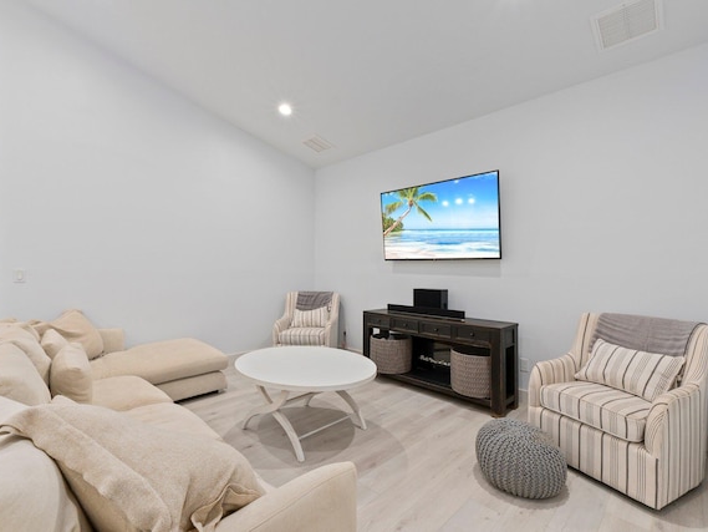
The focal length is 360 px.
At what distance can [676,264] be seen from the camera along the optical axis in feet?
7.99

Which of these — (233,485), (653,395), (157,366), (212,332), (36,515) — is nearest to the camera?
(36,515)

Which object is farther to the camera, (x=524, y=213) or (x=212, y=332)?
(x=212, y=332)

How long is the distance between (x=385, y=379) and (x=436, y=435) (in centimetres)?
131

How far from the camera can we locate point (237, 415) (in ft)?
9.77

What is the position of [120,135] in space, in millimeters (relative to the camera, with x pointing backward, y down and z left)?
(-3815, -1375, 2461)

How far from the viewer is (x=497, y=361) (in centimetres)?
289

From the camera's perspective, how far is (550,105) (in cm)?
306

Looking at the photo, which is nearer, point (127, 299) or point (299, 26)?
point (299, 26)

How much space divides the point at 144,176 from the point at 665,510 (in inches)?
196

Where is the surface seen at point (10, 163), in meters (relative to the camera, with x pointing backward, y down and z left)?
(-3.23, -0.90, 3.04)

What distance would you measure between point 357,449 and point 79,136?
3890mm

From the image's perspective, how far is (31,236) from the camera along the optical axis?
3.32 m

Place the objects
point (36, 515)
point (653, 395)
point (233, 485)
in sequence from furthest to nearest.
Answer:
point (653, 395) → point (233, 485) → point (36, 515)

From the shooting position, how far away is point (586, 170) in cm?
286

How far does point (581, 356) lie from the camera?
99.4 inches

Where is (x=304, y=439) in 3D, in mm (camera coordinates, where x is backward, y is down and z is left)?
(-2538, 1227, 350)

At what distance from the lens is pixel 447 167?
12.6ft

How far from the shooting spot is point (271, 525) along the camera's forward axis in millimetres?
883

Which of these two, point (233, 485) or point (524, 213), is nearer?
point (233, 485)

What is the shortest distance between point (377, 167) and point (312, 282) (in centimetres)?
202

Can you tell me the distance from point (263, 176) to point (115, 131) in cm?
170

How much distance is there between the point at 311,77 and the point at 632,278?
3234mm
